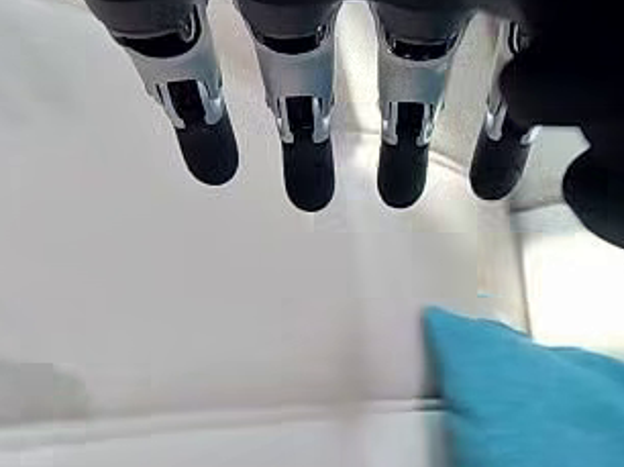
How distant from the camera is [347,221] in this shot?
0.384 m

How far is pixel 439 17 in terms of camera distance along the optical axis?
10.1 cm

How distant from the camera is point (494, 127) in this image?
15.2 centimetres

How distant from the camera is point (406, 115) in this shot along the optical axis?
0.160m

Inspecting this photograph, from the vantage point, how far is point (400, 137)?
0.556ft

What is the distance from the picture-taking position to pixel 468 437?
38.8 cm

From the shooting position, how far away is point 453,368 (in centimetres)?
40.6

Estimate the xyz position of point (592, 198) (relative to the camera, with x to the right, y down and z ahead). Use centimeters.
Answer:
(3.1, -0.4, 6.4)

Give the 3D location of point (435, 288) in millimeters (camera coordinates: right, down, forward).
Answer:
(89, 40, 435)

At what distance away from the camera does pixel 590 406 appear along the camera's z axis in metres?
0.364

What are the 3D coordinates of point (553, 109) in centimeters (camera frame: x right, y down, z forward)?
(2.5, -1.3, 6.2)

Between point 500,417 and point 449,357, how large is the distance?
0.174ft

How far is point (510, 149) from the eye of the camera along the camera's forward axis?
15.2cm

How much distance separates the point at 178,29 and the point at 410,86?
0.054 meters
